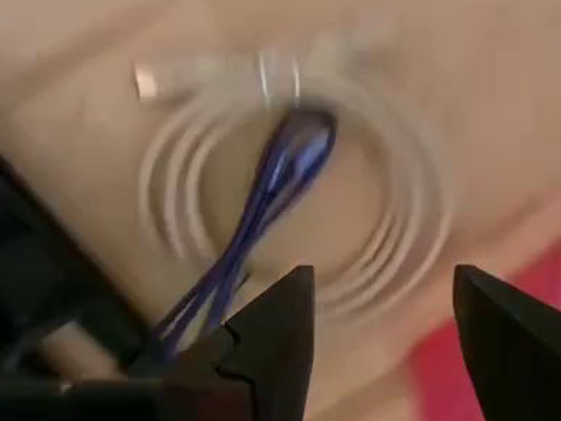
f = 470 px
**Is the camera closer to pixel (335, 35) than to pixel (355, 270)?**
yes

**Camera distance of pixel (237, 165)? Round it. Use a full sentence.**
Along the camera's viewing axis, pixel (237, 165) is 10 inches out.

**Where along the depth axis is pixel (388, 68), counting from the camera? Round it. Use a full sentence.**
The camera depth at pixel (388, 68) is 9 inches.

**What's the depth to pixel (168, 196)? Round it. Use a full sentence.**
The distance from the camera to pixel (168, 196) comes out to 9 inches.

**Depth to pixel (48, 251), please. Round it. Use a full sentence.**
The depth of pixel (48, 251) is 9 inches.

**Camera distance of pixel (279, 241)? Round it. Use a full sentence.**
Looking through the camera, pixel (279, 241) is about 10 inches away.

